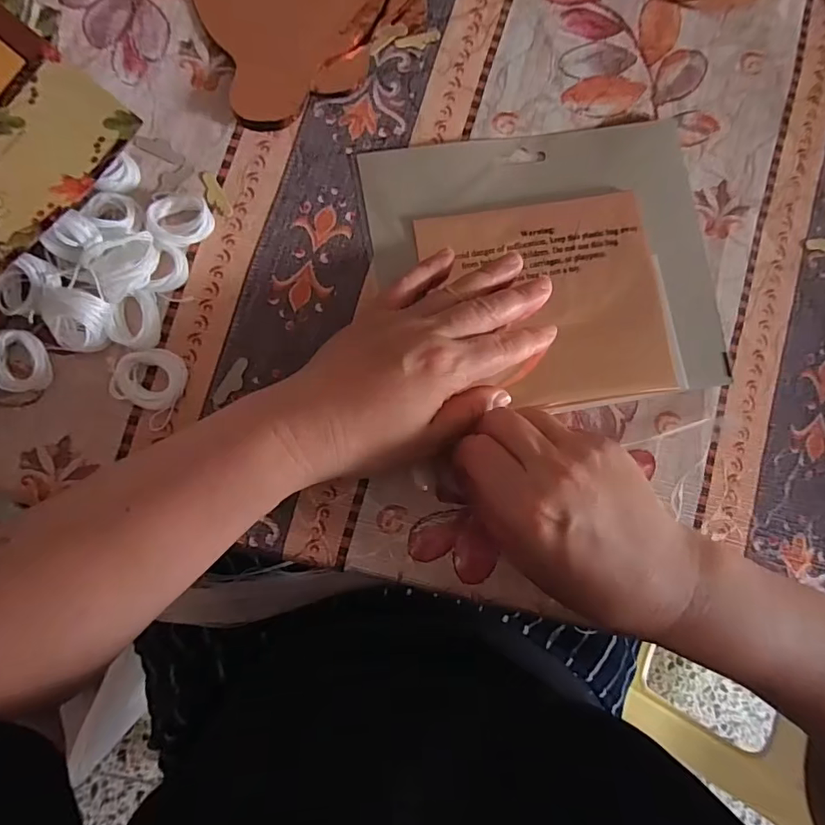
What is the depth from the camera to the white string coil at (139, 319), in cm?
25.8
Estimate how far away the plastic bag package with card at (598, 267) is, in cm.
28.9
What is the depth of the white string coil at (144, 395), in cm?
26.0
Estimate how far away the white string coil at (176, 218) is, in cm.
26.8
